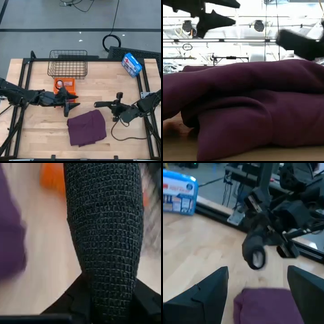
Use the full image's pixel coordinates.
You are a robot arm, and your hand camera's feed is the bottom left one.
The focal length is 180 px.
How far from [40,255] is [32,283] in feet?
0.13

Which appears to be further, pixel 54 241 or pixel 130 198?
pixel 54 241

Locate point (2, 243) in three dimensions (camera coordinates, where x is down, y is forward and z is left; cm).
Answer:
(0.1, 15.4, 6.5)

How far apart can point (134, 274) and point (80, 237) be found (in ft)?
0.09

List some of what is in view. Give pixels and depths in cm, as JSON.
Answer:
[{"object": "black roll", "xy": [101, 228], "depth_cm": 7.9}]

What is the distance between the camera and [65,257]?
25.2cm

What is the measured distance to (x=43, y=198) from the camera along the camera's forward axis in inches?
11.42

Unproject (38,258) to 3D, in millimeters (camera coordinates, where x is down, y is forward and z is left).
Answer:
(19, 229, 51)

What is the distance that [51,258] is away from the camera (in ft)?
0.78

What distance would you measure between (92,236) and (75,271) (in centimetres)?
17.4

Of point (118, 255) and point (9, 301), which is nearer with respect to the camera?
point (118, 255)

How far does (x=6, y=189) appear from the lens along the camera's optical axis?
0.19 meters

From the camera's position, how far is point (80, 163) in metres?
0.08

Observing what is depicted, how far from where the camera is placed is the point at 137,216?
0.262ft

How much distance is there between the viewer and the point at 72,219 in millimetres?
88

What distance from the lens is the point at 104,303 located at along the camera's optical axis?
74mm

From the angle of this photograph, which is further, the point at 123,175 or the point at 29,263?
the point at 29,263

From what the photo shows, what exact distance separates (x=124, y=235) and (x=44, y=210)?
8.57 inches
